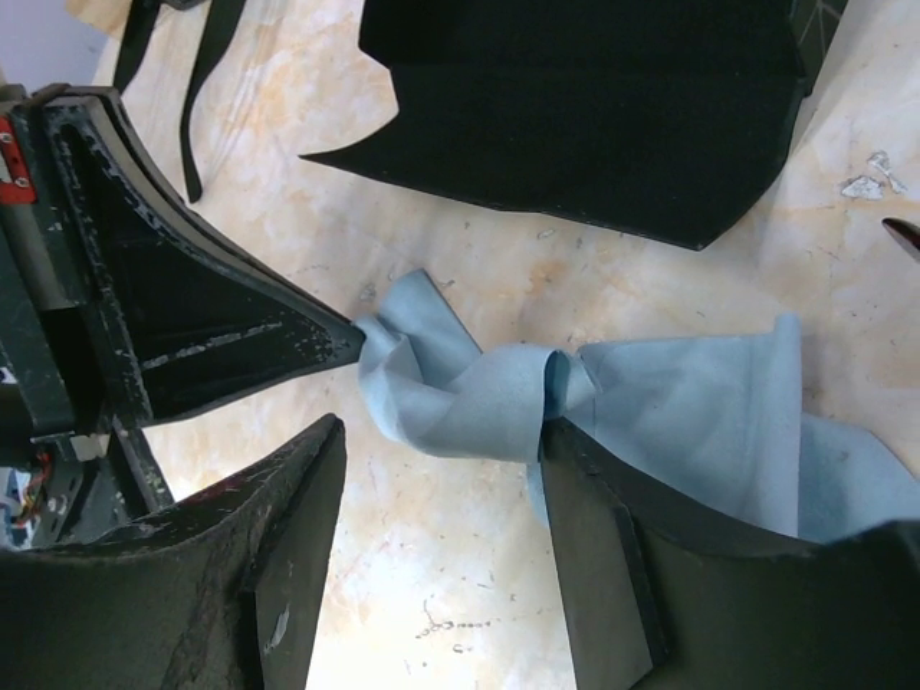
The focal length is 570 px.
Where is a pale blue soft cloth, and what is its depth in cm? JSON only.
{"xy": [700, 413], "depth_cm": 14.3}
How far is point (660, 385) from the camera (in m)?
0.15
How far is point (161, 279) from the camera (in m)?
0.17
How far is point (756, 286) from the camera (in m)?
0.14
